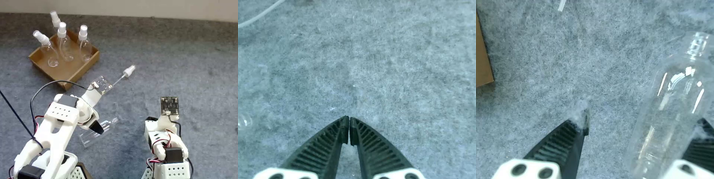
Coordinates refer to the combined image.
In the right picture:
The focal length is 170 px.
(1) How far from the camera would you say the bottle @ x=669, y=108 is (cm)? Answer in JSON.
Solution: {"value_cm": 14.4}
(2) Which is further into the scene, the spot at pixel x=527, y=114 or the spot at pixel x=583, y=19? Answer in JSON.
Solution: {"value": "spot at pixel x=527, y=114"}
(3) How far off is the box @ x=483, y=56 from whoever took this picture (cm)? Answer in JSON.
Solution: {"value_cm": 14.7}
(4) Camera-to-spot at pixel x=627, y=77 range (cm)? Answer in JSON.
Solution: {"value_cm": 14.2}
